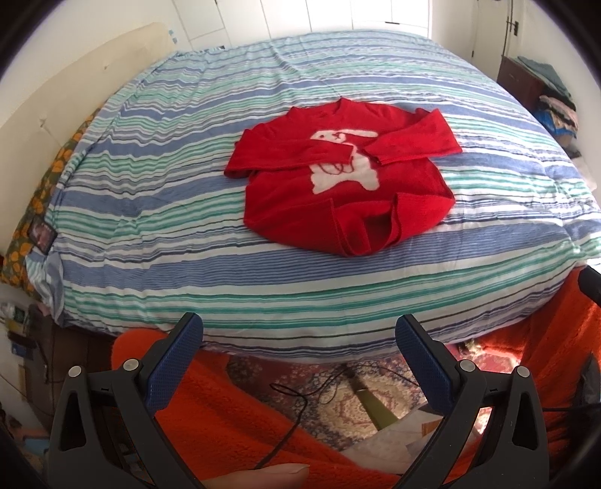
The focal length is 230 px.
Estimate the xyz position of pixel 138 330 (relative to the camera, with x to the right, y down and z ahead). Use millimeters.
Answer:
(-238, 123, 273)

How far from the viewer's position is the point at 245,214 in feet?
1.219

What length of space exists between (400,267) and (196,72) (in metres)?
1.256

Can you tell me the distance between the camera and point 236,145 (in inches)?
17.67

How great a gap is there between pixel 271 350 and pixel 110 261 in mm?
387

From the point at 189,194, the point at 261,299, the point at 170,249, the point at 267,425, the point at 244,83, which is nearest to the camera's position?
the point at 267,425

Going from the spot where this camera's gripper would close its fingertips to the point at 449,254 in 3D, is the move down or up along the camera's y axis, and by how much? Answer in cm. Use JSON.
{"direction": "up", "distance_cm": 2.7}

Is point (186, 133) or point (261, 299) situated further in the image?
point (186, 133)

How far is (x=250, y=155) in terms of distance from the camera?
431mm

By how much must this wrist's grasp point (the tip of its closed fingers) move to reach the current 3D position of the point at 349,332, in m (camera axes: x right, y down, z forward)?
(0.062, 0.065, 0.128)

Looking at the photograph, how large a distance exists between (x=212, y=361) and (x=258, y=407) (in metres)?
0.105

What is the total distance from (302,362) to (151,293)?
25.7cm

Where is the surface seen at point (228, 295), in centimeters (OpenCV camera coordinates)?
(-9.3, 6.4, 30.0)

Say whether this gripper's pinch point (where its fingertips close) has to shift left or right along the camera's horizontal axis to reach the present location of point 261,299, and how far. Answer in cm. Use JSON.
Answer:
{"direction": "left", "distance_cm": 4.6}

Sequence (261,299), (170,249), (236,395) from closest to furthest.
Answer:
(236,395) < (261,299) < (170,249)

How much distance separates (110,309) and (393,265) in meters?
0.480

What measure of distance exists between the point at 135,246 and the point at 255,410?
382 millimetres

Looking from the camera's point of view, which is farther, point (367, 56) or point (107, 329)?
point (367, 56)

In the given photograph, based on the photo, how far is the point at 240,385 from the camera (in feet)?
2.148

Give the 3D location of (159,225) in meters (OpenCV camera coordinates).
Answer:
(-0.277, -0.047, 0.406)

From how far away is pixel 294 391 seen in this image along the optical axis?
0.624m

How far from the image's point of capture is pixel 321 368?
0.647m

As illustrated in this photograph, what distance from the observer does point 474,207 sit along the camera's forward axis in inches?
12.09

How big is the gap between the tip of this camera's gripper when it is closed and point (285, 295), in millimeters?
167

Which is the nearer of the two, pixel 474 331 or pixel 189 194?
pixel 474 331

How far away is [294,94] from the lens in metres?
0.566

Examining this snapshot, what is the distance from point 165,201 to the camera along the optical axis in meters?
0.437
